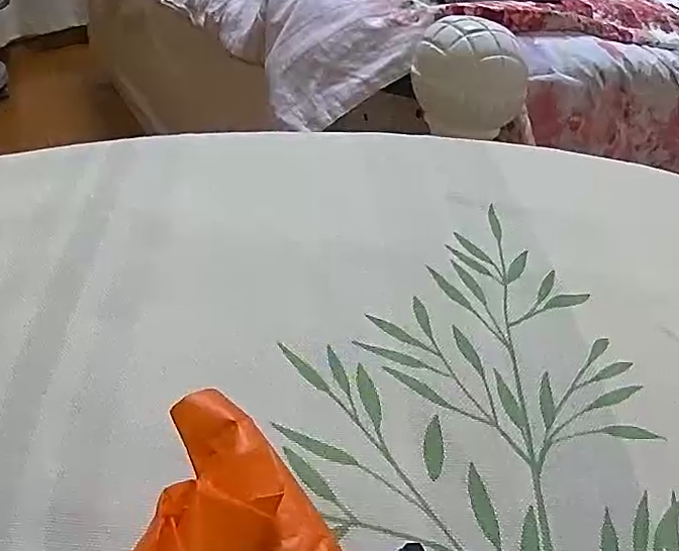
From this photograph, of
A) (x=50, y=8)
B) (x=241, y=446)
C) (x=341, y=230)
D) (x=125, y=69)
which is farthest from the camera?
(x=50, y=8)

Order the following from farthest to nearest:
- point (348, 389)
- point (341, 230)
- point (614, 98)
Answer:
point (614, 98) > point (341, 230) > point (348, 389)

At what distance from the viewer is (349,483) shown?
0.14 metres

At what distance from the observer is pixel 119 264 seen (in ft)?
0.65

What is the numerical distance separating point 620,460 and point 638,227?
5.25 inches

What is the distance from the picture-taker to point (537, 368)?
175 mm

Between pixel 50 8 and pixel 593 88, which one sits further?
pixel 50 8

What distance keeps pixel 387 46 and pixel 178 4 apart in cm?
46.6

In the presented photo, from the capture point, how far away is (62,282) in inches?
7.51

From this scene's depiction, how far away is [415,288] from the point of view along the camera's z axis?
0.648 feet

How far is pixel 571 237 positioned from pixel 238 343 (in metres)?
0.14

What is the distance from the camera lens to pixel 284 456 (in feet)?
0.47

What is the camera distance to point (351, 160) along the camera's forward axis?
0.26 metres

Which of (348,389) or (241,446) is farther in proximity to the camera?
(348,389)

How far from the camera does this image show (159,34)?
3.648ft

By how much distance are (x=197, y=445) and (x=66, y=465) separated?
0.06 meters

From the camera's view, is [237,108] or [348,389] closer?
[348,389]

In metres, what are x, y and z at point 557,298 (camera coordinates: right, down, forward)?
(0.074, 0.005, 0.202)

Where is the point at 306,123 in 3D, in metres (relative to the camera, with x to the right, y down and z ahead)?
(-0.026, -0.135, 0.539)

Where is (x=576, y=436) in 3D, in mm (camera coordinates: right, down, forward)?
(65, 41, 156)

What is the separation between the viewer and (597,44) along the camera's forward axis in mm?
586

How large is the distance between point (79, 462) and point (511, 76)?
428 mm
